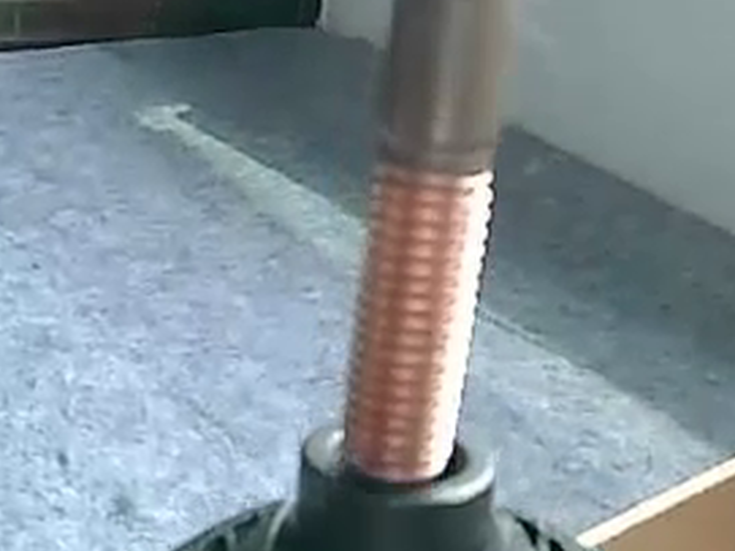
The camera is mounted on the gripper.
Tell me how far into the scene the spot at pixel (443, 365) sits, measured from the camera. 10.3 centimeters.
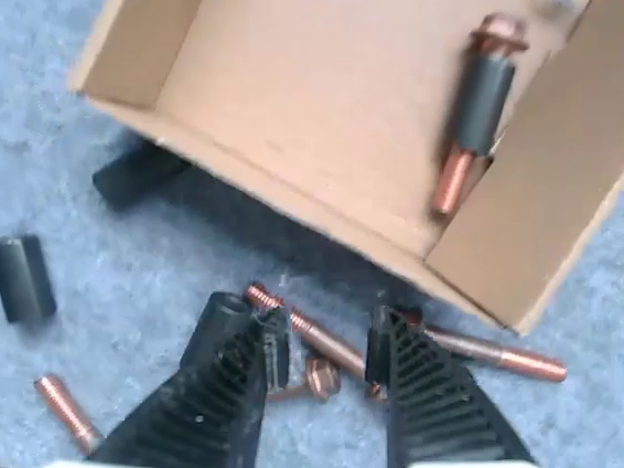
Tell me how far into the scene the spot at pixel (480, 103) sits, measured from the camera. 17.5 centimeters.
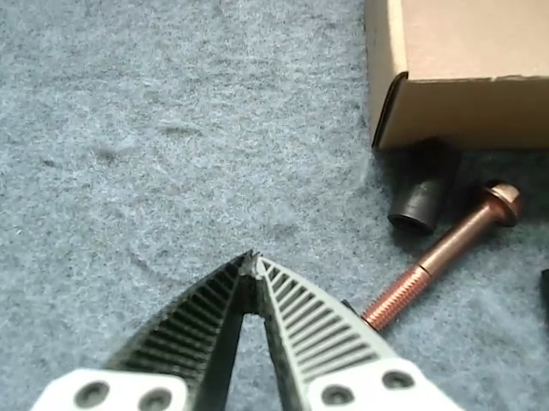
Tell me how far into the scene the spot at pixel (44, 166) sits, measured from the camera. 18.2 centimeters.
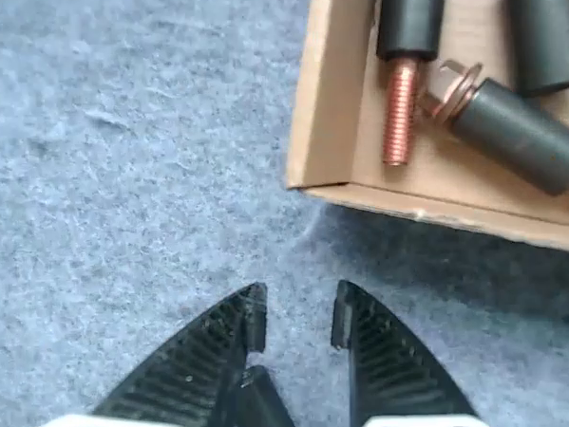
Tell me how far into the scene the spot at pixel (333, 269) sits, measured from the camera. 14.4 centimeters.
